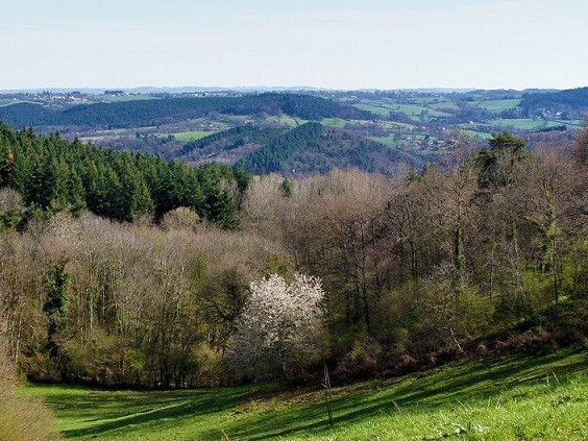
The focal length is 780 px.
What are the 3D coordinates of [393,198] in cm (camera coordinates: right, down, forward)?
(862, -183, 7150)

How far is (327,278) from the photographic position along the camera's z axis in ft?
241

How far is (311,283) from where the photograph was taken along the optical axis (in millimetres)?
69631

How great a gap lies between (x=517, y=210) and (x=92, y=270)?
4021 cm

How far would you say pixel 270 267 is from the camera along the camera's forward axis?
250ft

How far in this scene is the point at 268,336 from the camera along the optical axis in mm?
63882

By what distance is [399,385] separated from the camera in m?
47.2

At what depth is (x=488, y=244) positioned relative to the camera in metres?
61.7

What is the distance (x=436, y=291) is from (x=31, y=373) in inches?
1570

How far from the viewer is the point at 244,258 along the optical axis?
7869 cm

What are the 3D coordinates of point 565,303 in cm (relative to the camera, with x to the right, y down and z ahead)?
(1619, 515, 4918)

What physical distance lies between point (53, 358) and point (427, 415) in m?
61.2

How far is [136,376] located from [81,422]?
15.7 meters

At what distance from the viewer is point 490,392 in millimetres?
37349

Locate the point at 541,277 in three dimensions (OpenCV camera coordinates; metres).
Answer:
(16.28, 3.95, 54.22)

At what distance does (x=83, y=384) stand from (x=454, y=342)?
37440 millimetres

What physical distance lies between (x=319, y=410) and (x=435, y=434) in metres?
32.6

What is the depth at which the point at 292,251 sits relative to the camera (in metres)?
79.4
